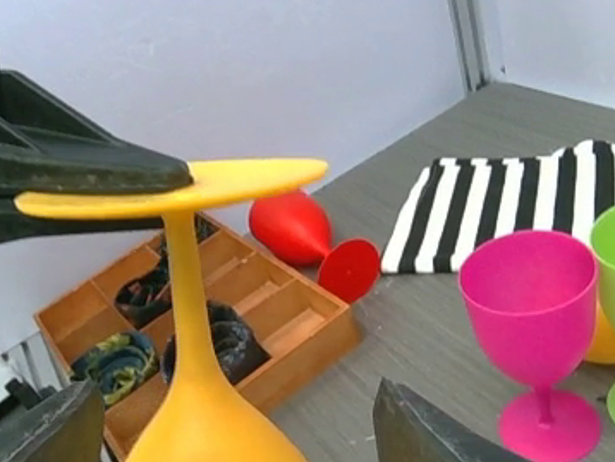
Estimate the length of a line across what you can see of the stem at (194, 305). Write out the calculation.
Actual size ≈ 4.3 cm
Endpoints: (188, 214), (199, 380)
Size in pixels = √((199 - 188)² + (380 - 214)²) = 166 px
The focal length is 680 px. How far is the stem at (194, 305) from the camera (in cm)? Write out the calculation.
Depth = focal length · actual size / size in pixels = 680 · 4.3 / 166 = 17.6 cm
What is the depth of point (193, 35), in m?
0.822
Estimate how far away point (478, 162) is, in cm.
82.0
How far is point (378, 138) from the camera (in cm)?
100.0
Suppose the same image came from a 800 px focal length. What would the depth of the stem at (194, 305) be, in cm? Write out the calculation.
Depth = focal length · actual size / size in pixels = 800 · 4.3 / 166 = 20.7 cm
